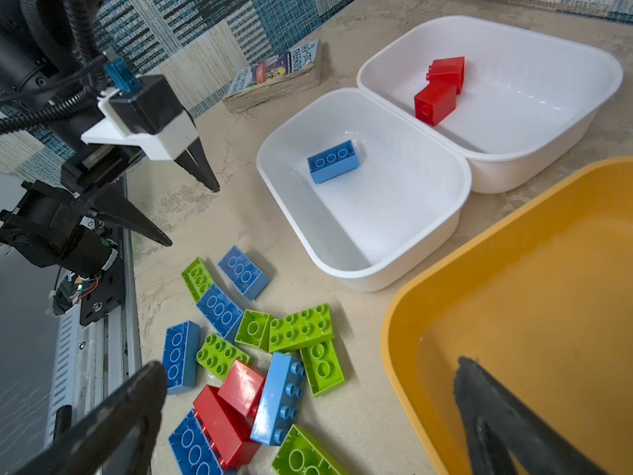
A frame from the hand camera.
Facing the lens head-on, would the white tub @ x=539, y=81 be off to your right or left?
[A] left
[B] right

A

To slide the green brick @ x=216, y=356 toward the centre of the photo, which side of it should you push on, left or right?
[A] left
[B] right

A

